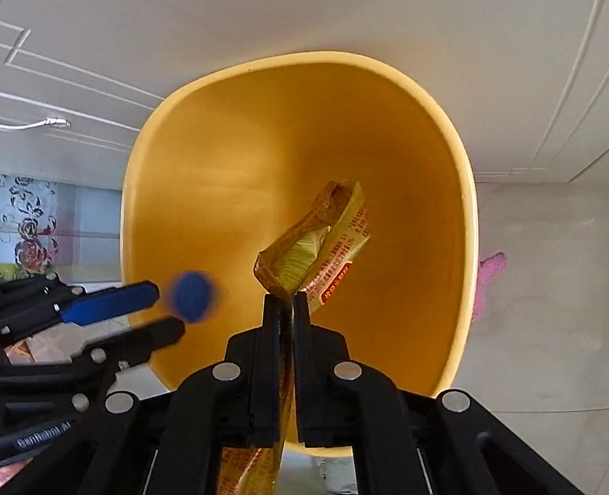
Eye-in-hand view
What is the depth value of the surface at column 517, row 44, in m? around 0.123 m
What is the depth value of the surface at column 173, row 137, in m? around 0.218 m
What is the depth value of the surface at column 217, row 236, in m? around 0.300 m
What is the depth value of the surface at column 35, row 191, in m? around 0.590 m
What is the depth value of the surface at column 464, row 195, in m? around 0.128 m
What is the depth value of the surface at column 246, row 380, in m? around 0.080 m
